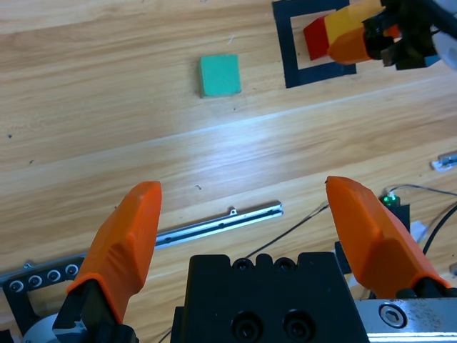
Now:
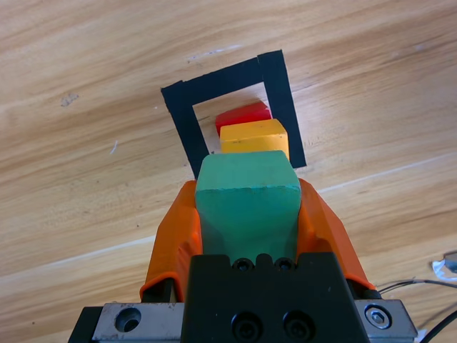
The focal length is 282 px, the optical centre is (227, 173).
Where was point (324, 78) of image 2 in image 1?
hidden
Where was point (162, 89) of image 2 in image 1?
[273, 2]
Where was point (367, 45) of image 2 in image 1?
out of view
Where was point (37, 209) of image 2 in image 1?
[155, 84]
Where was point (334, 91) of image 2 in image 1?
hidden
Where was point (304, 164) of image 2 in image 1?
[355, 72]
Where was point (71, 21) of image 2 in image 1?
out of view
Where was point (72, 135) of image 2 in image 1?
[202, 25]
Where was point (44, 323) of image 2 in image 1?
hidden
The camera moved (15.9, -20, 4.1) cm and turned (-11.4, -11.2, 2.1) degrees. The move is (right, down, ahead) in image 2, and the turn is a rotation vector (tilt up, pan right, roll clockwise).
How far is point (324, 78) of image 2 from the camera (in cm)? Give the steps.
In image 1: hidden, so can't triangulate
Depth by eye ≈ 22.9 cm
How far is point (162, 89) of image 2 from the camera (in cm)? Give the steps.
In image 1: (273, 2)
Lens distortion: small
With the camera's turn undone = (273, 2) rotated by (11.4, 11.2, -2.1) degrees = (337, -104)
Disparity in y = -104 - 89 = -193 px
Pixels from centre = -104 - 173 = -277 px
Depth = (focal length * move down - pixels from centre * move ahead) / disparity = (282 * (-20) - (-277) * 4.1) / (-193) = (-5640 - (-1135.7)) / (-193) = -4504.3 / (-193) = 23.3 cm
